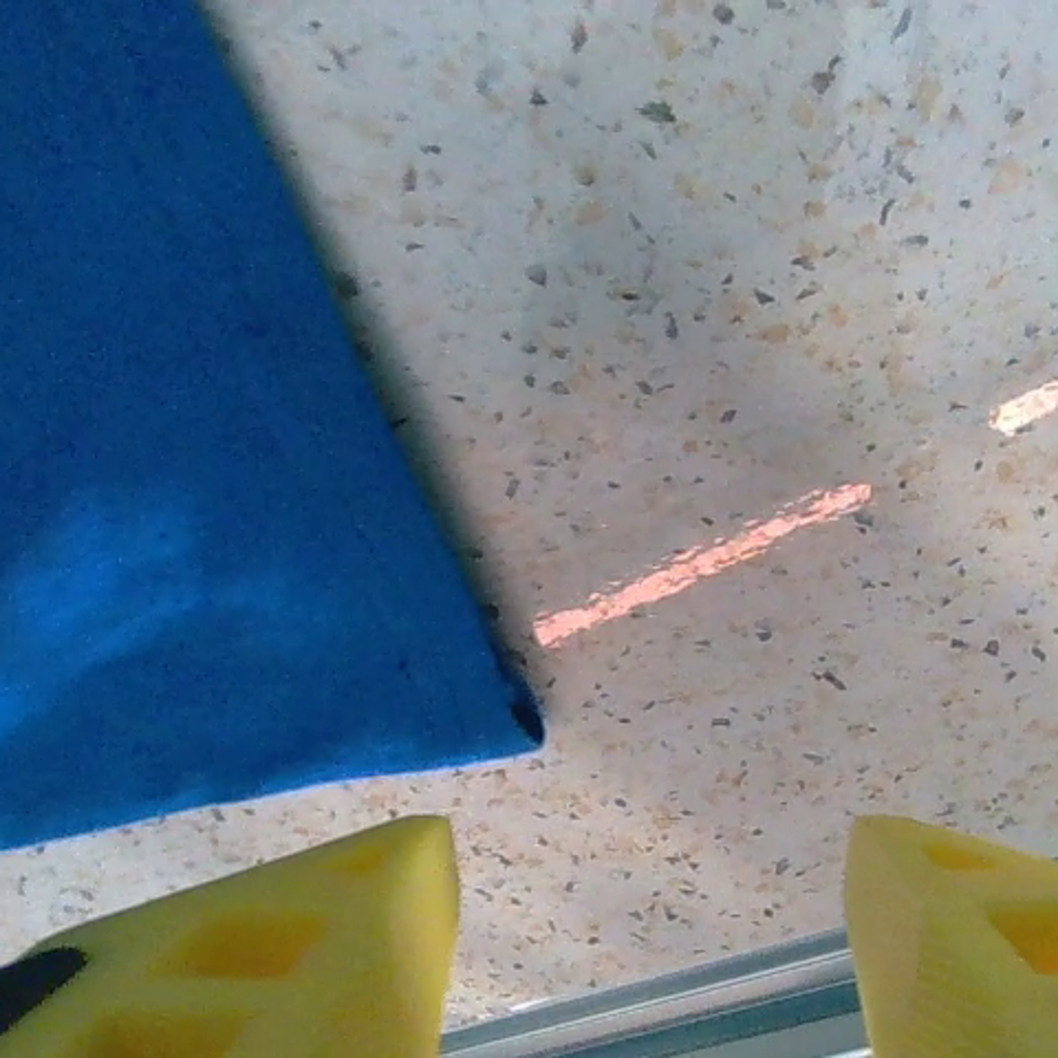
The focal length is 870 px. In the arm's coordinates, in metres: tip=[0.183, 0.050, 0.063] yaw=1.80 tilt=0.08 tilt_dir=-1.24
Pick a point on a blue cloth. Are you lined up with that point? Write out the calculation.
Blue cloth: pixel (201, 600)
Spot straight below the gripper: (674, 592)
Offset right in the picture ≈ -0.082 m
Offset up in the picture ≈ -0.003 m
Picture right, in the arm's axes = (cos(yaw), sin(yaw)) = (cos(1.80), sin(1.80)) = (-0.227, 0.974)
Picture up, in the arm's axes = (-sin(yaw), cos(yaw)) = (-0.974, -0.227)
Move = offset right × picture right + offset up × picture up = -0.082 × (-0.227, 0.974) + (-0.003) × (-0.974, -0.227) = (0.022, -0.079) m
Target = tip + move = (0.183, 0.050) + (0.022, -0.079) = (0.205, -0.029) m
Length of the move = √(0.022² + (-0.079)²) = 0.082 m
Lined up (within 0.02 m)? 0.082 ≥ 0.02, so no
